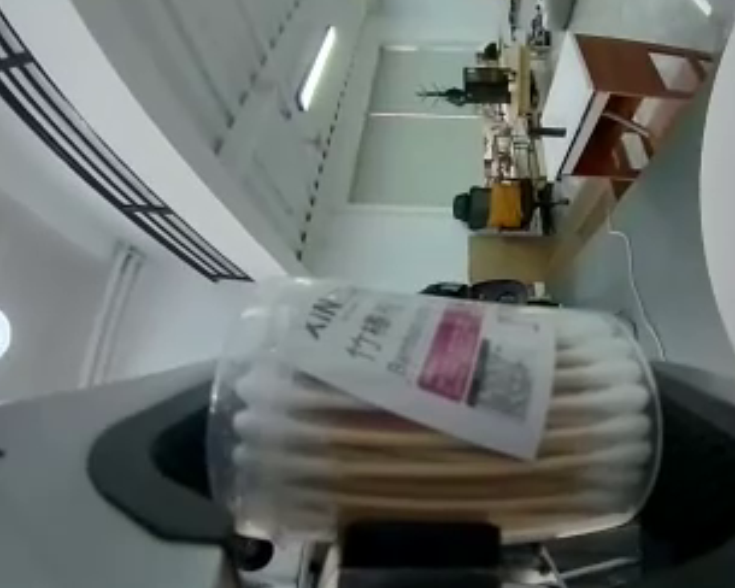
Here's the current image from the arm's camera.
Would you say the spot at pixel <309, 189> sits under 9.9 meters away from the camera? Yes
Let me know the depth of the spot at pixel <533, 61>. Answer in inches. 146 inches
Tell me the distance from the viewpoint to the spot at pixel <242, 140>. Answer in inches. 103 inches
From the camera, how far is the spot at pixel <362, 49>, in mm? 5228 millimeters
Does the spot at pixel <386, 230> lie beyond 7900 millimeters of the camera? No
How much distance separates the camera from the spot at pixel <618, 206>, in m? 1.71 meters
